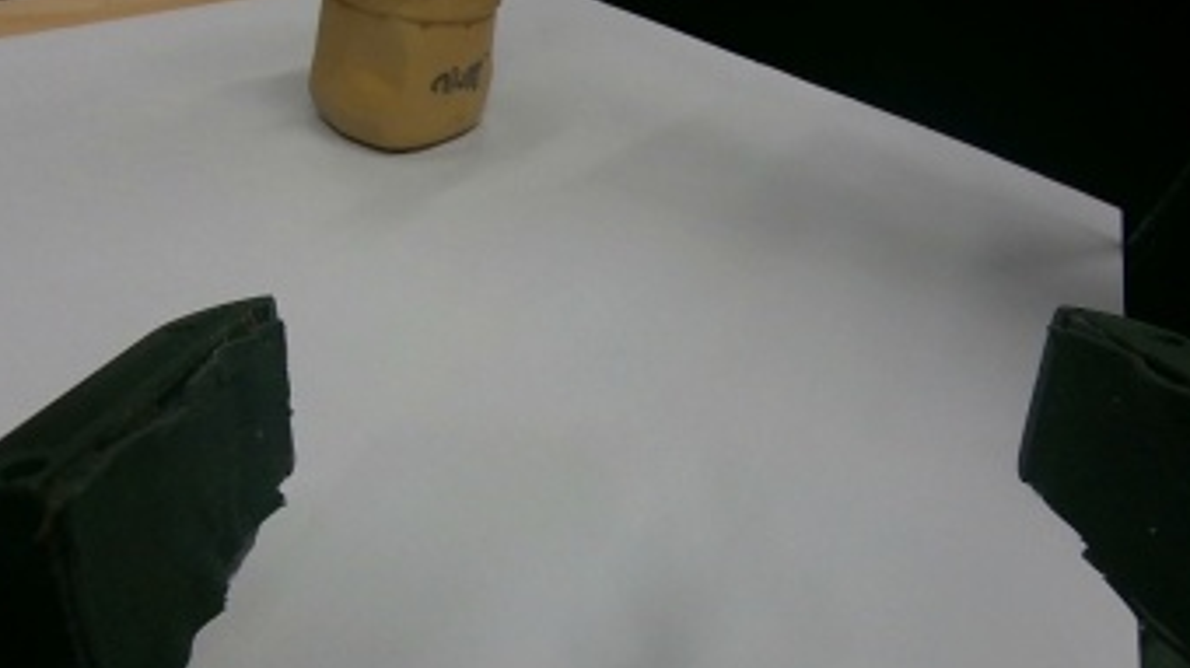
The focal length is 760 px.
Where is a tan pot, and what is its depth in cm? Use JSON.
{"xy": [400, 61], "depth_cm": 31.9}
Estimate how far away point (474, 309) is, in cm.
26.9
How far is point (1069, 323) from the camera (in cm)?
8.0
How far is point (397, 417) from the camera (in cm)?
22.3
